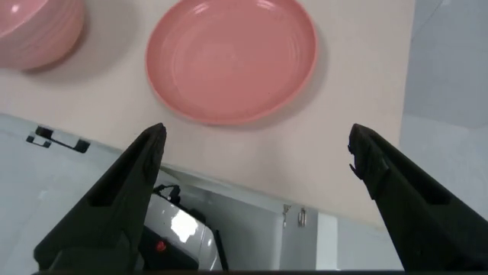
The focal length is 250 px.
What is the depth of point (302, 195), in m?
0.202
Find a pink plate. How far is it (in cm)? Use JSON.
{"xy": [232, 59], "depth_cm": 26.1}
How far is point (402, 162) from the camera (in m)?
0.090
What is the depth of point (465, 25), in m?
0.609
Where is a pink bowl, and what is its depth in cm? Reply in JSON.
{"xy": [34, 30], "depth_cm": 22.3}
